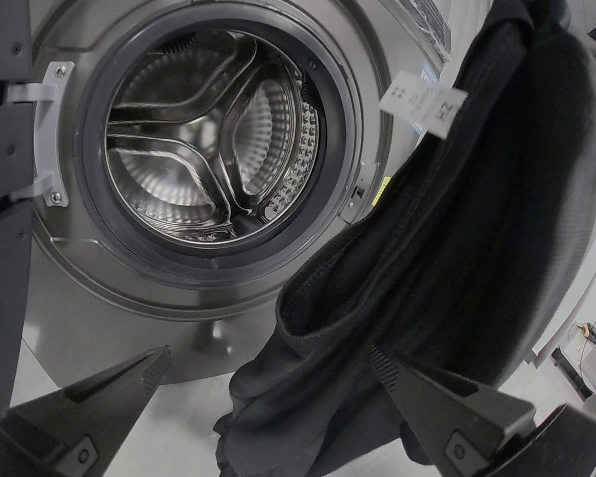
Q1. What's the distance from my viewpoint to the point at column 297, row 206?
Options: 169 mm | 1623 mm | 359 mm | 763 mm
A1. 359 mm

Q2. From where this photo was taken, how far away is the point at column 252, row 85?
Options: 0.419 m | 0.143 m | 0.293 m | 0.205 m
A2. 0.419 m

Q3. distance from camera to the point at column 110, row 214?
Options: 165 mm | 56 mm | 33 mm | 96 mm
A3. 165 mm

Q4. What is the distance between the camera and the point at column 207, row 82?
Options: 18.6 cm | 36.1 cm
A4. 36.1 cm

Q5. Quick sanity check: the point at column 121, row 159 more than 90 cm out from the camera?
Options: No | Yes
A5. No

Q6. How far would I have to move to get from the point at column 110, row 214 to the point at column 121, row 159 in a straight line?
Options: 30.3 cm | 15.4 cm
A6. 30.3 cm

